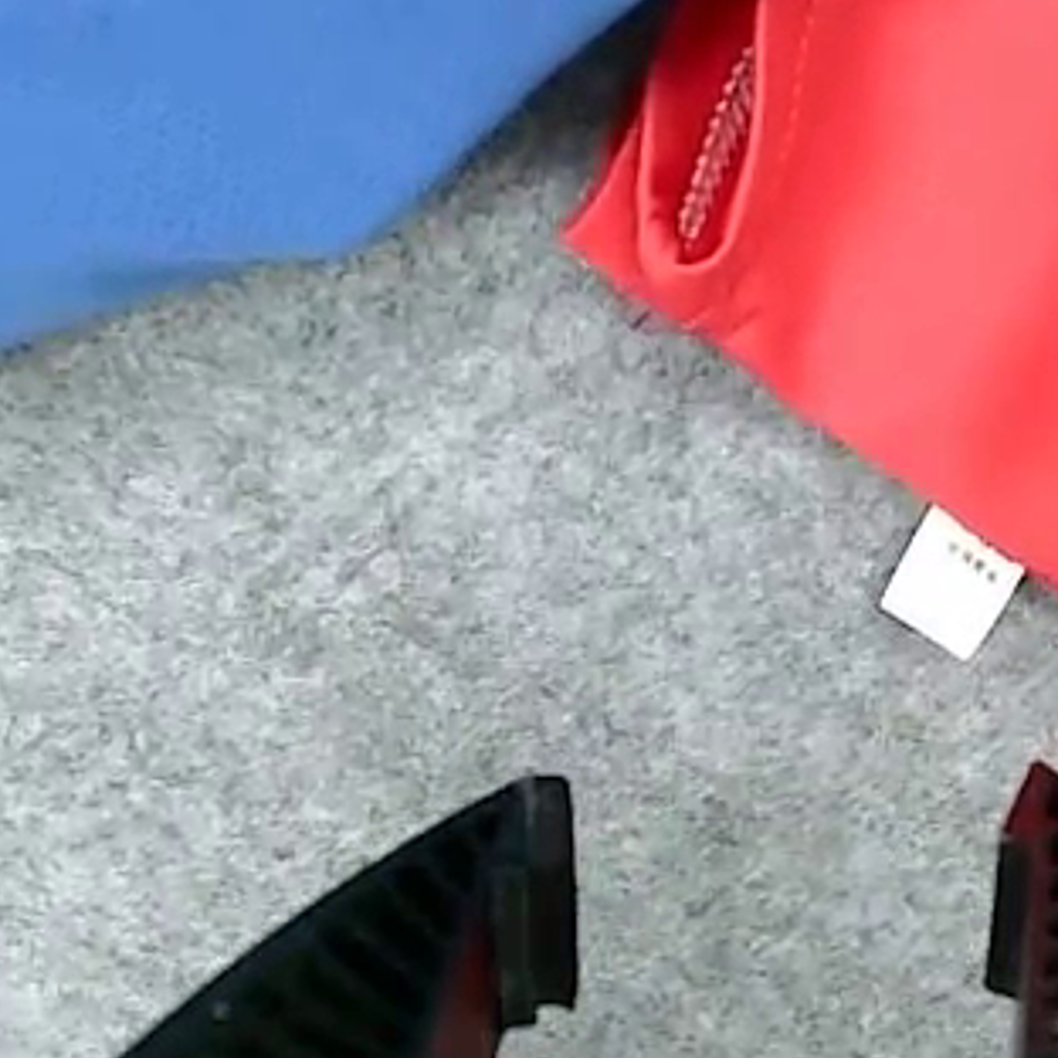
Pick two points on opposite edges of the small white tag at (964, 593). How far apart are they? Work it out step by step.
Real size ≈ 1.6 cm
Endpoints: (906, 556), (997, 615)
Size in the image = √((997 − 906)² + (615 − 556)²) = 108 px
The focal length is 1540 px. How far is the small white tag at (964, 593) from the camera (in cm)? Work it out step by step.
Depth = focal length × real size / size in the image = 1540 × 1.6 / 108 = 22.8 cm
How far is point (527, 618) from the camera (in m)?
0.222
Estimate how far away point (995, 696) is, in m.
0.228
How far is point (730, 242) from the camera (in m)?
0.177
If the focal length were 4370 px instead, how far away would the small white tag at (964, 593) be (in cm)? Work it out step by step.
Depth = focal length × real size / size in the image = 4370 × 1.6 / 108 = 64.7 cm
